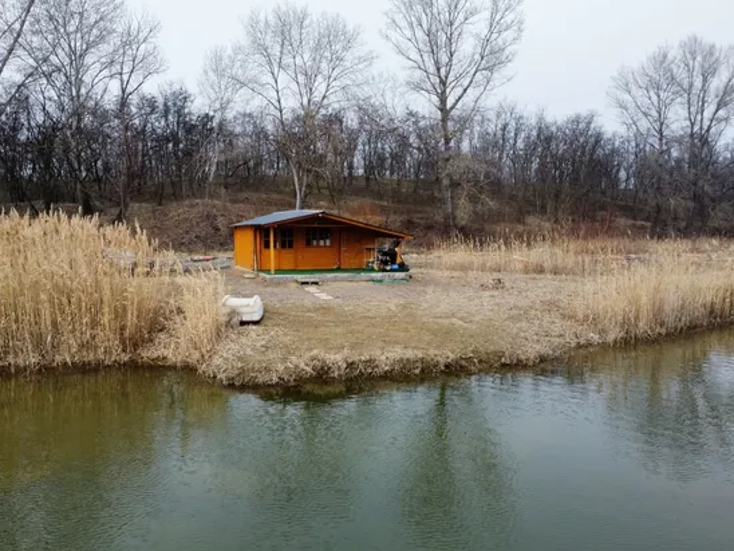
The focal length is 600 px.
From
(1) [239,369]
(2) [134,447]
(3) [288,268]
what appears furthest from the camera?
(3) [288,268]

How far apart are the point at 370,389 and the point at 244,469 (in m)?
2.72

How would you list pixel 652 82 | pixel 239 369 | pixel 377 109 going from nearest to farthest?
pixel 239 369 → pixel 377 109 → pixel 652 82

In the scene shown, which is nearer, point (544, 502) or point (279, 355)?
point (544, 502)

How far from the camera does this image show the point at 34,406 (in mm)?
7567

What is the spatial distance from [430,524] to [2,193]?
36.1m

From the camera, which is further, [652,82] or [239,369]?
[652,82]

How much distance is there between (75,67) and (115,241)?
2238 cm

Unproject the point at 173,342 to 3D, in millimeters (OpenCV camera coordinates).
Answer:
(-2964, 1024, 9149)

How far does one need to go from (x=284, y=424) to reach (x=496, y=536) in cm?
306

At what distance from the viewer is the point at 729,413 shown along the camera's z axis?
25.2ft

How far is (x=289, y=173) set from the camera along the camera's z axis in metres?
43.6

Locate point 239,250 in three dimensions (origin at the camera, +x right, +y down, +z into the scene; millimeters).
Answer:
(-4219, -840, 19744)

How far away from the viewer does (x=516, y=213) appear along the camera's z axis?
130 feet

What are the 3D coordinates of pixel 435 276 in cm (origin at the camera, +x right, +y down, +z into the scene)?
(203, 4, 1787)

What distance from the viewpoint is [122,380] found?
28.2ft

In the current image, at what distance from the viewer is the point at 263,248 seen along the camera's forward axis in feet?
57.7

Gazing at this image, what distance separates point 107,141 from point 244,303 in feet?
86.0

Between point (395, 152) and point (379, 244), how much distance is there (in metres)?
22.8

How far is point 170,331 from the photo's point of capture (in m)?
9.62

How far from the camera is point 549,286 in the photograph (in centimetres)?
1565

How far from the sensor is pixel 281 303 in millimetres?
12453

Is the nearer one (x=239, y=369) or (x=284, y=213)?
(x=239, y=369)
